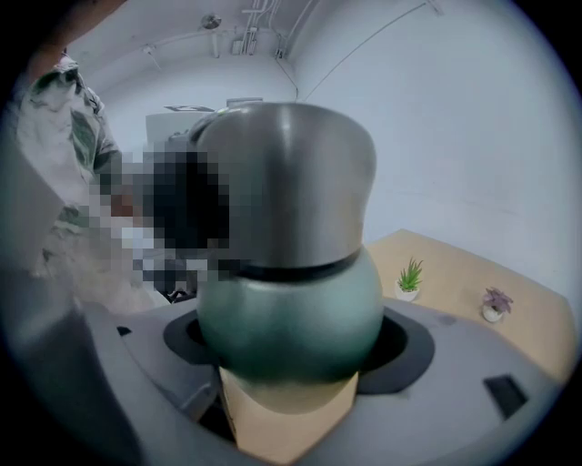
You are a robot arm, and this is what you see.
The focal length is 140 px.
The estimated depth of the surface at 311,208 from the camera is 8 centimetres.
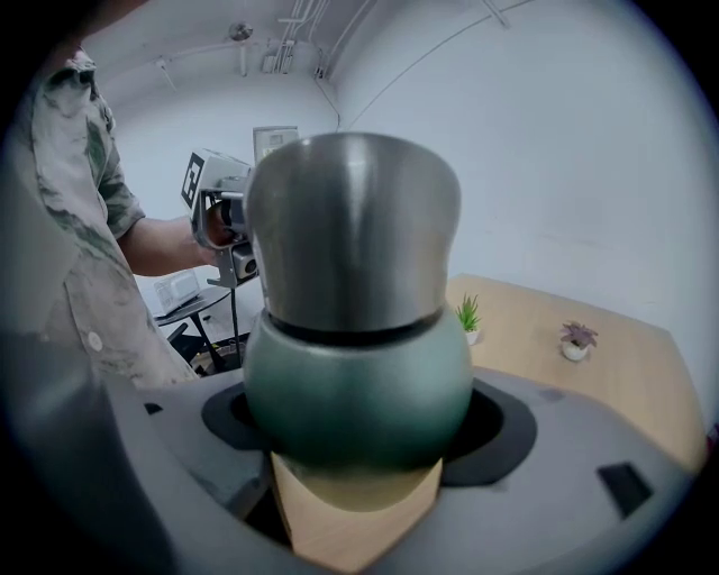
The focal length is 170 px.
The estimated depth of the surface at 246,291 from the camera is 166 centimetres.
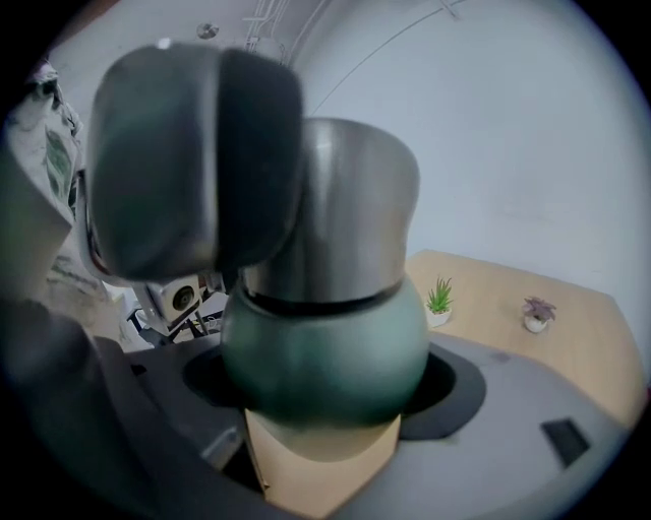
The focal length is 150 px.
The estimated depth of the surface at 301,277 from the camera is 6 centimetres.
